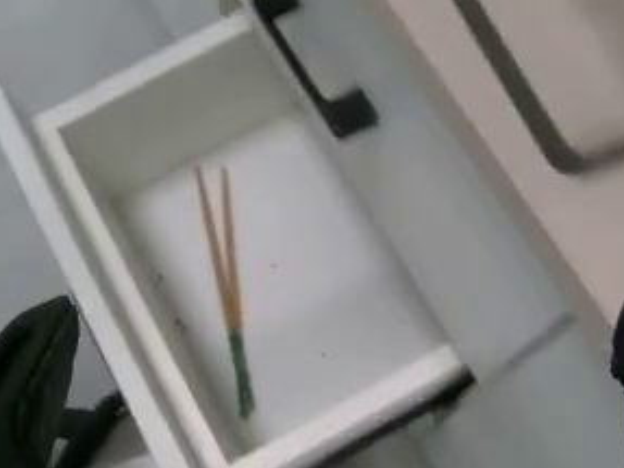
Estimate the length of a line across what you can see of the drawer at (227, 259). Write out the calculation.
Actual size ≈ 32.9 cm
Edge pixels: (126, 71), (332, 452)
Apparent size = √((332 − 126)² + (452 − 71)²) = 433 px
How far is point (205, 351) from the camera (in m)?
0.631
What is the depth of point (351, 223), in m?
0.607
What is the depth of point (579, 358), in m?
0.264
